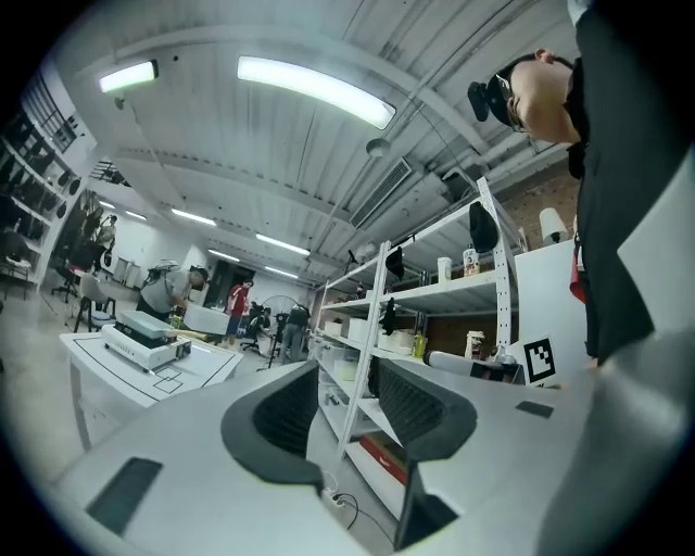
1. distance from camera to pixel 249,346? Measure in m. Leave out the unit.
3.594
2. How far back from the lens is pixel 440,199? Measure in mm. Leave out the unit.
1533
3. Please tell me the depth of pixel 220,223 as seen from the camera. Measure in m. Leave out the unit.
3.538
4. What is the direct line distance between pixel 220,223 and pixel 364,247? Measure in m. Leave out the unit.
3.914
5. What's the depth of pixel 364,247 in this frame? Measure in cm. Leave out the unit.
213.6
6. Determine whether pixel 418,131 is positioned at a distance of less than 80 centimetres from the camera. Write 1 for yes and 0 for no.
0
